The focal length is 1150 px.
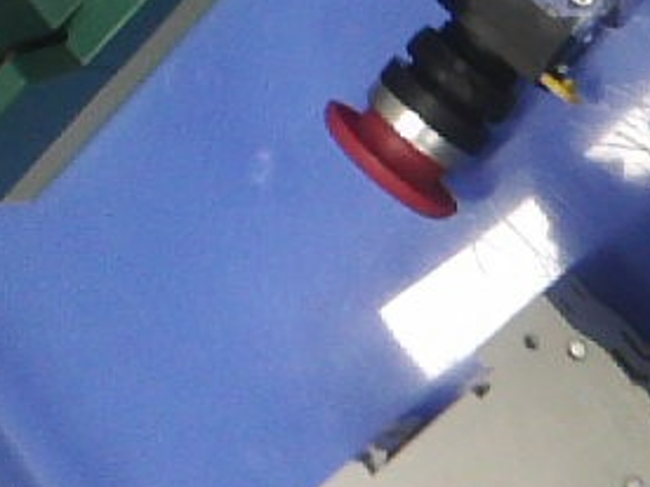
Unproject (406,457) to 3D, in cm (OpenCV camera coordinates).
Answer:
(1.7, 4.5, 25.4)

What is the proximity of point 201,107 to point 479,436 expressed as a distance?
0.372ft

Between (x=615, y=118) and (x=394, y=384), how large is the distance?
0.279 feet

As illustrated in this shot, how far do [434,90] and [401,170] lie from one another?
0.062 feet

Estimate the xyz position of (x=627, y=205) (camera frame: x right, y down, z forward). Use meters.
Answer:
(0.070, -0.009, 0.266)

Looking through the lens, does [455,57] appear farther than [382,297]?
No

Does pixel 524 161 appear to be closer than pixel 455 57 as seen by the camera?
No

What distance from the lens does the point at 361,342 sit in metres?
0.29

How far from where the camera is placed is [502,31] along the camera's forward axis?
0.794 feet

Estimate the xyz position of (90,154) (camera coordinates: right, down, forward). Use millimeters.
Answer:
(-64, -24, 315)

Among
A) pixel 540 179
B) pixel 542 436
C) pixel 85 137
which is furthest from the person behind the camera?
pixel 85 137

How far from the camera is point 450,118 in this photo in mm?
246

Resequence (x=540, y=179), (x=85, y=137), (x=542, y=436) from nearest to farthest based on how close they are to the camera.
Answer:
(x=542, y=436) < (x=540, y=179) < (x=85, y=137)

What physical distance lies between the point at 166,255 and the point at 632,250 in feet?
0.40

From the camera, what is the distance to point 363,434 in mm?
296

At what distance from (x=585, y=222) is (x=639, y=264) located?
1.5 cm

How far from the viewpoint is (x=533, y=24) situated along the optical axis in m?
0.24

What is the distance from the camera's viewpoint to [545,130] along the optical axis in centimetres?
27.1

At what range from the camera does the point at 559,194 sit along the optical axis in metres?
0.27

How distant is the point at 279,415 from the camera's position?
11.99 inches

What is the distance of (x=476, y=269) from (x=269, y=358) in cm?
6.0

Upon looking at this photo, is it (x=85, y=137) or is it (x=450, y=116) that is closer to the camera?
(x=450, y=116)

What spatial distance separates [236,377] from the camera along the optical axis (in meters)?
0.31
